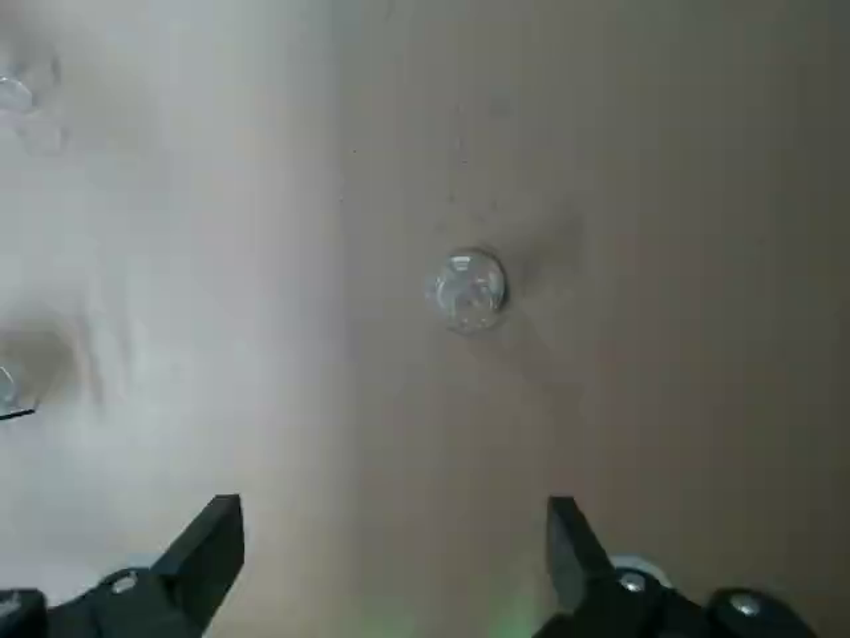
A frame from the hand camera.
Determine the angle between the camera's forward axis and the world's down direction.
Approximately 8°
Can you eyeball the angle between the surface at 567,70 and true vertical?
Approximately 90°
